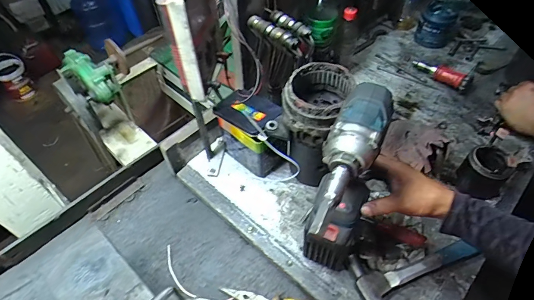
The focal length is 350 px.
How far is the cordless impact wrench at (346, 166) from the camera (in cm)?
46.1
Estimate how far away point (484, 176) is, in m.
0.635
